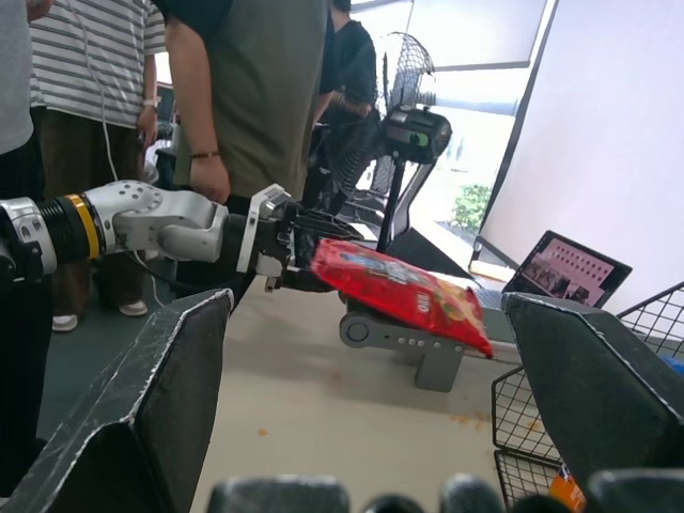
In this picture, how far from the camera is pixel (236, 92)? 90.8 cm
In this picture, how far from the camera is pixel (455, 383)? 48.5 cm
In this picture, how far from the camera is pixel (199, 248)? 40.0 cm
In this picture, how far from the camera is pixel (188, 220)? 39.4 cm
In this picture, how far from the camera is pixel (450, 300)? 45.2 cm
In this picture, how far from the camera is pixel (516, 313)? 10.1 cm
